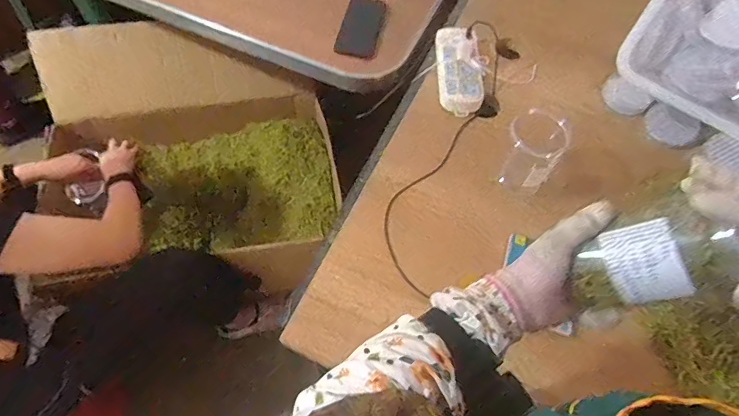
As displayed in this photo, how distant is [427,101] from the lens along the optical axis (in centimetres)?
82.4

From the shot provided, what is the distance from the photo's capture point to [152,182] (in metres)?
1.267

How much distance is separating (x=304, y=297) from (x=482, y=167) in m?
0.360

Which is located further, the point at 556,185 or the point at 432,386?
the point at 556,185

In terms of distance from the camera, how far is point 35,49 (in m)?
1.173

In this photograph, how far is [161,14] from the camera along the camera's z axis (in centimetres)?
95.5

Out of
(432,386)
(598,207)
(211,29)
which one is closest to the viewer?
(432,386)

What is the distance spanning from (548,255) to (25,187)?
1.159m

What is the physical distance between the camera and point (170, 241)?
1.310 metres

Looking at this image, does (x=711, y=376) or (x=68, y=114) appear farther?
(x=68, y=114)

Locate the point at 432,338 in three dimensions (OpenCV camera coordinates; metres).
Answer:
(0.049, 0.101, 0.352)

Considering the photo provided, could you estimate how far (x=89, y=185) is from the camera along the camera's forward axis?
1155mm

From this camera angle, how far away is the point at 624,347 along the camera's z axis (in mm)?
624

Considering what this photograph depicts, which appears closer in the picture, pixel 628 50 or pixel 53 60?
pixel 628 50

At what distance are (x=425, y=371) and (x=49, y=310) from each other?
3.172ft

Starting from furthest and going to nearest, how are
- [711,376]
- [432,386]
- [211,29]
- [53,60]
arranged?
[53,60] → [211,29] → [711,376] → [432,386]

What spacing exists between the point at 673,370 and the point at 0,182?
1327 millimetres

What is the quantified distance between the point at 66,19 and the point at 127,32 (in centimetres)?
54.6

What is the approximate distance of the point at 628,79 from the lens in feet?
2.320

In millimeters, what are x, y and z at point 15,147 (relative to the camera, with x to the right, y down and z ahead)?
(-1291, -219, 1655)

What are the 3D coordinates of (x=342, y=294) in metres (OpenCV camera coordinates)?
(-0.039, 0.123, 0.645)

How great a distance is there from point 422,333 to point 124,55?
125.1 cm

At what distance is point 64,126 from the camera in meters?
1.274
